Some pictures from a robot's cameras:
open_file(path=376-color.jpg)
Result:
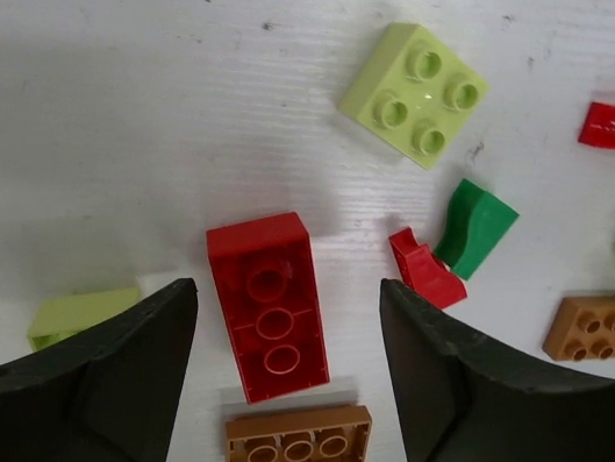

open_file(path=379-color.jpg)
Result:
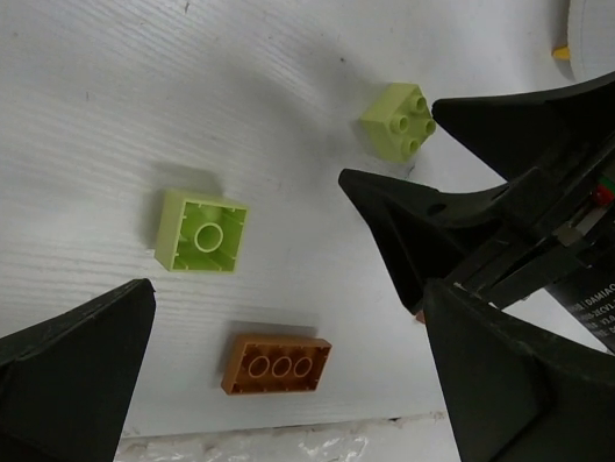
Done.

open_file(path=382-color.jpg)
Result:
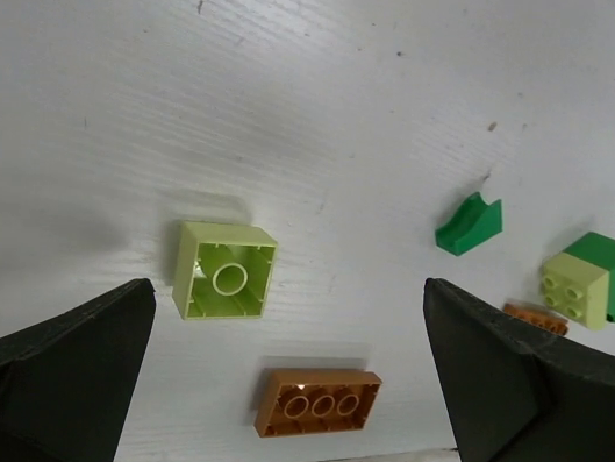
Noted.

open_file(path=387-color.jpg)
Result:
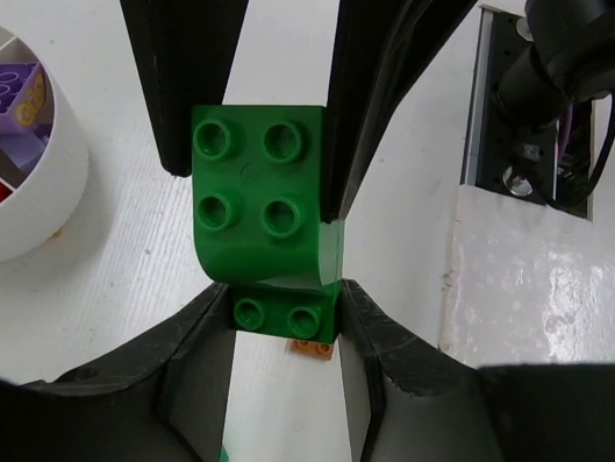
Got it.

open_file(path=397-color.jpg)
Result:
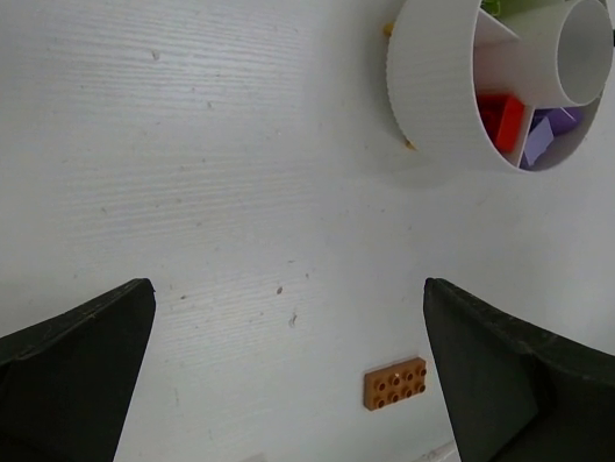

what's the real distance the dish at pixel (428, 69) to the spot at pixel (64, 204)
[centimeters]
23.0
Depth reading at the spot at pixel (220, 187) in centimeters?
29.4
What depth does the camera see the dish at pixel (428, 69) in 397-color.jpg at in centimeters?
28.6
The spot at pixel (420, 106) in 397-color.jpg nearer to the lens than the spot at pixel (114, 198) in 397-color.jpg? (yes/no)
no
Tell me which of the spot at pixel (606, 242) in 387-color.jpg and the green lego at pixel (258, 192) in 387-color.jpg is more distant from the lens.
spot at pixel (606, 242) in 387-color.jpg
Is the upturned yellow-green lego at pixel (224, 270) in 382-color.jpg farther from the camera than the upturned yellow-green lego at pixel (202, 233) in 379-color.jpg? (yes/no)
no
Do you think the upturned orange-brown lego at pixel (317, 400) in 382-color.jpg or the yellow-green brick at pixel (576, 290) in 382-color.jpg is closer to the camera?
upturned orange-brown lego
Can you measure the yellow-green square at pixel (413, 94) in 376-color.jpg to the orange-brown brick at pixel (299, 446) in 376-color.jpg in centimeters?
15.7
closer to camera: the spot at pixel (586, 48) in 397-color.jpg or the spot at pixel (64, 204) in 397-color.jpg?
spot at pixel (64, 204) in 397-color.jpg
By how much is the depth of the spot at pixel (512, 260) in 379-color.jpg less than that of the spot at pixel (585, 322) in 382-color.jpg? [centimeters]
13.3
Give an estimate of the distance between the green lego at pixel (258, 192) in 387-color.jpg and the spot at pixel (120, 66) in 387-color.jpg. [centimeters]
34.8
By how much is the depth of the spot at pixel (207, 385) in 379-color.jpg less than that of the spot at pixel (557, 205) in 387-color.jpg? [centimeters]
17.1
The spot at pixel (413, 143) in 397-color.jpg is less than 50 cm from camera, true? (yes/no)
yes
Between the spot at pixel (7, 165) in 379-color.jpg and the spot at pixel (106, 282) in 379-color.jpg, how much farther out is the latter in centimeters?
3.3
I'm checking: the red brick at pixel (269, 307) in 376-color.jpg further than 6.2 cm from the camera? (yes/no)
yes
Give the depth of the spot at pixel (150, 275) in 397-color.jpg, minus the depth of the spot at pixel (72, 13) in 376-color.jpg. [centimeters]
15.8
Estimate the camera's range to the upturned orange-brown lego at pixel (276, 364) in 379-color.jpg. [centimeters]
25.2
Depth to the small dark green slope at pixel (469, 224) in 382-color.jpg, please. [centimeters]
23.2
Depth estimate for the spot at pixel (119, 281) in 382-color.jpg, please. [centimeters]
16.9
